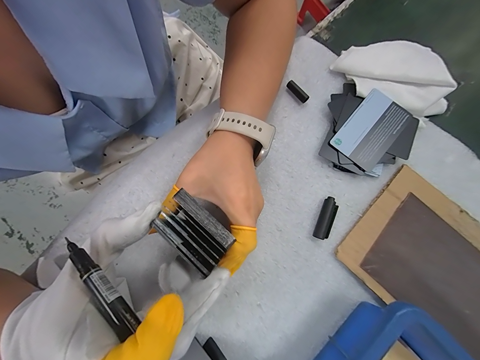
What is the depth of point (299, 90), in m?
0.25
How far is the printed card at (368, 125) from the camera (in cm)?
23.6
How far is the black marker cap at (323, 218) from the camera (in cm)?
22.5
